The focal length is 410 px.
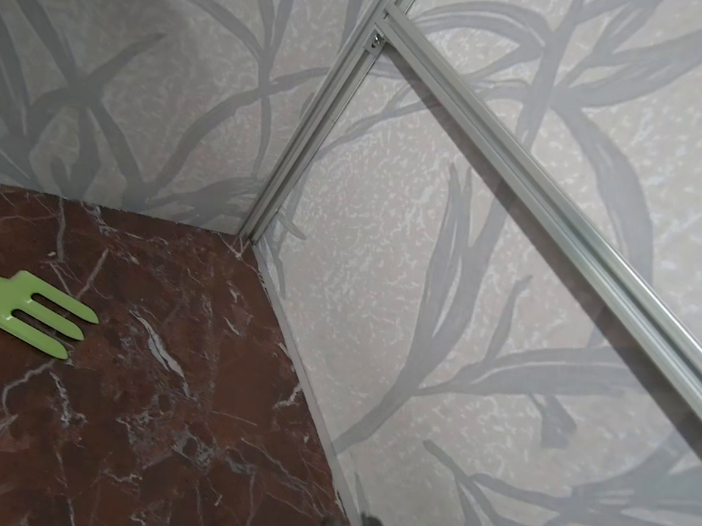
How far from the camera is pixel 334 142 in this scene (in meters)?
0.64

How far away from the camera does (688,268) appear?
1.084 feet

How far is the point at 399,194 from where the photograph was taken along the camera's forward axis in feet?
1.79

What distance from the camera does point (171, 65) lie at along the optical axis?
531 millimetres

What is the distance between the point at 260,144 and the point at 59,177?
0.912 ft

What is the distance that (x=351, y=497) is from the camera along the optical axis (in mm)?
514

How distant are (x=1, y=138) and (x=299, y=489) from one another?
1.747ft

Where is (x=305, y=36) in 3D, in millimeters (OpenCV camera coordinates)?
(-61, -281, 576)

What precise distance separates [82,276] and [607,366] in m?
0.56

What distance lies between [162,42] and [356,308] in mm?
388

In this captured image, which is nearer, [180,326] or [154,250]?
[180,326]

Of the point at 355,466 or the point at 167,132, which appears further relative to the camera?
the point at 167,132

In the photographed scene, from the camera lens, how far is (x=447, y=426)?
45.4 centimetres

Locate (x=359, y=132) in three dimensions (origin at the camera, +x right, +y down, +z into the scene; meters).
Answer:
(0.012, -0.173, 0.609)

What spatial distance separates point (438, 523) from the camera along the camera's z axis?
1.454 ft

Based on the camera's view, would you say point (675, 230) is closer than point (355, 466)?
Yes

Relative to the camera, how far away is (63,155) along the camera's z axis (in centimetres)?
54.9

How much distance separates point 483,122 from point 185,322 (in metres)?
0.41

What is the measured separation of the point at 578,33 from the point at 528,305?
25.0cm

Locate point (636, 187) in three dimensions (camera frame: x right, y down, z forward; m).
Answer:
(0.248, -0.060, 0.364)

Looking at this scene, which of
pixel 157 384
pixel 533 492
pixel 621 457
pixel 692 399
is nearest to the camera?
pixel 692 399

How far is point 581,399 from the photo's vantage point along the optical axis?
36.8 cm

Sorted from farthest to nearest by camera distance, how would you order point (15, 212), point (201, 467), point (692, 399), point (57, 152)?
1. point (57, 152)
2. point (15, 212)
3. point (201, 467)
4. point (692, 399)
